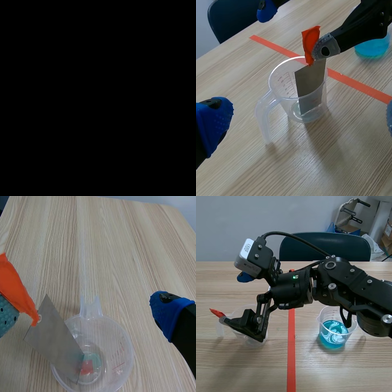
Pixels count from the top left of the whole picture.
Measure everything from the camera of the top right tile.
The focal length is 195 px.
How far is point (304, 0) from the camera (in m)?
0.683
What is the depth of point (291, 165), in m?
0.305
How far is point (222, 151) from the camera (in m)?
0.348
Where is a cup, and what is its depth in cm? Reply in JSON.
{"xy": [288, 105], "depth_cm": 30.5}
